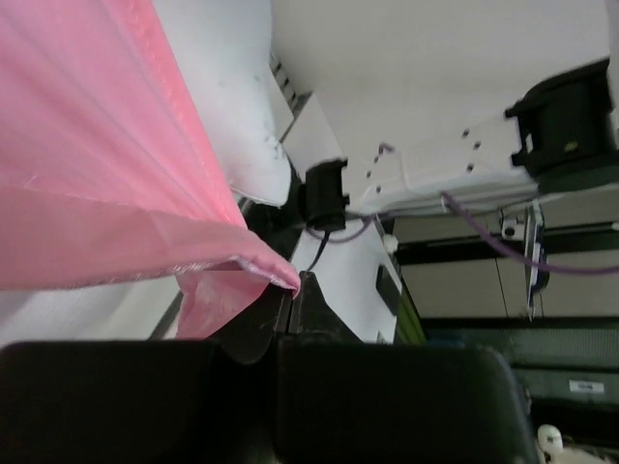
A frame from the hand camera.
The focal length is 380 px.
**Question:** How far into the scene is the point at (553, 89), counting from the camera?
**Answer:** 335 millimeters

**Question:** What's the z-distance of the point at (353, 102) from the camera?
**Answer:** 715 millimeters

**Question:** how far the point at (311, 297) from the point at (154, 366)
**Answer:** 81 millimeters

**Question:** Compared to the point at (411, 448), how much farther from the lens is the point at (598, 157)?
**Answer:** 275 millimeters

